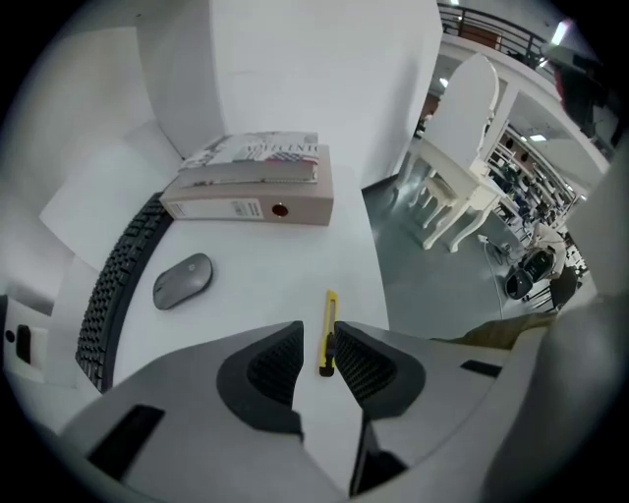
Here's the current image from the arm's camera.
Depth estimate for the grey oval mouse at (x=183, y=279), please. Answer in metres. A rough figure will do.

0.15 metres from the camera.

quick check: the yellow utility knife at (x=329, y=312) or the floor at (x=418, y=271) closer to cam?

The closer one is the yellow utility knife.

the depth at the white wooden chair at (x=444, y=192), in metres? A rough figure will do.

The camera is 1.06 metres from the white wooden chair at (x=444, y=192).

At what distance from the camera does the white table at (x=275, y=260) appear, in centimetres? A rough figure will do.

Approximately 20 centimetres.

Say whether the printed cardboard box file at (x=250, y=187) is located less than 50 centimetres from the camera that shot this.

Yep.

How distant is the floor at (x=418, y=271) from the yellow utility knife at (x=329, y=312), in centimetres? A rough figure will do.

Straight line: 125 centimetres.

